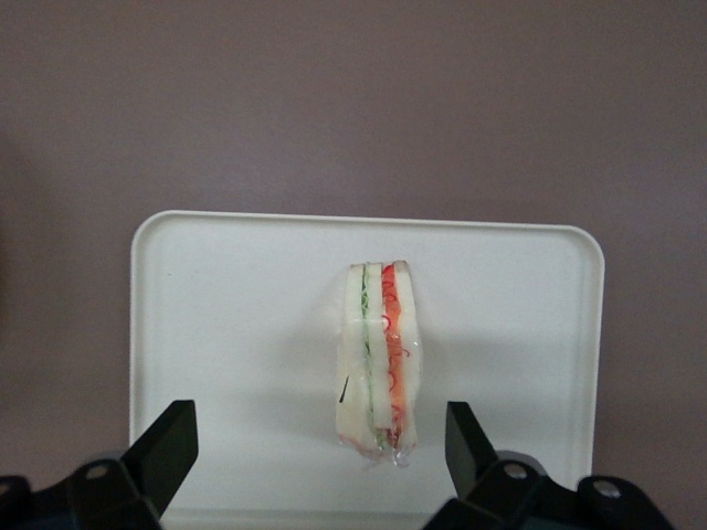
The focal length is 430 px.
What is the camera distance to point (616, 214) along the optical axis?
353mm

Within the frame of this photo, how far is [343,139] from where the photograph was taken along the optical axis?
346 millimetres

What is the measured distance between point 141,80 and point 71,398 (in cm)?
26.6

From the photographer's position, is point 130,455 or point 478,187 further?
point 478,187

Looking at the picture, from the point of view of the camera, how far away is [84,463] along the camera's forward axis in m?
0.353

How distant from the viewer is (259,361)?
0.350m

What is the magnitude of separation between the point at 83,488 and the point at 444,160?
1.039 ft

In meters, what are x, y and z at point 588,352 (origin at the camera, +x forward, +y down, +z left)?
(0.355, 0.068, -0.193)

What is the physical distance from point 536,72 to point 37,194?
41.7 cm

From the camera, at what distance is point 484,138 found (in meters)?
0.348

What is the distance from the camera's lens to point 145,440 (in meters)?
0.120

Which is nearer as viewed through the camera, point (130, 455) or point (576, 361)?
point (130, 455)

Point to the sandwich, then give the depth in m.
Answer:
(380,360), 0.297 m

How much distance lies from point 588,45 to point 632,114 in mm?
67

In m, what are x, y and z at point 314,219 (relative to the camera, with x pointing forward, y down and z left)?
(0.343, -0.041, 0.034)

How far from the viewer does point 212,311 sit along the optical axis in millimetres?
348

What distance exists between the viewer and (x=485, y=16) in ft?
1.131

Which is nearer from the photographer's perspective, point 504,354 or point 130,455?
point 130,455
